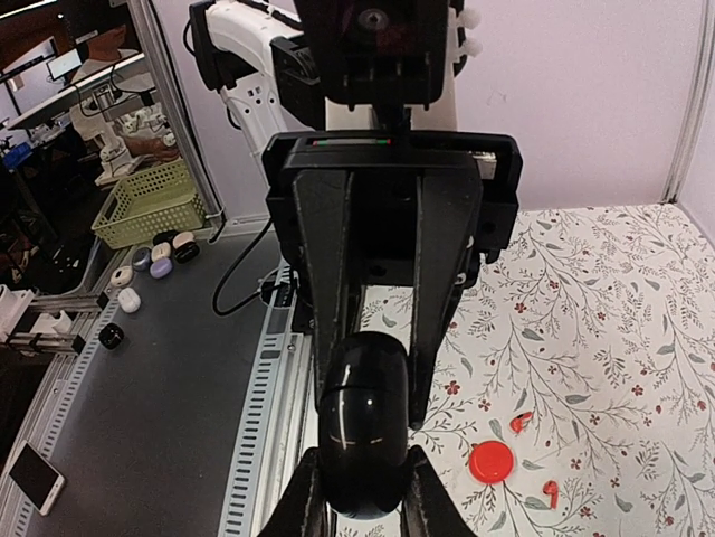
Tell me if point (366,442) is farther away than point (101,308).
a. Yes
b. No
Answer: b.
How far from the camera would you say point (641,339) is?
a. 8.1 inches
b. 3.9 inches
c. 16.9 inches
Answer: c.
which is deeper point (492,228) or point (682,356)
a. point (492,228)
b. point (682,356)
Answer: b.
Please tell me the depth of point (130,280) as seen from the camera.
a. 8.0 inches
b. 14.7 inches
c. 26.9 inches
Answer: c.
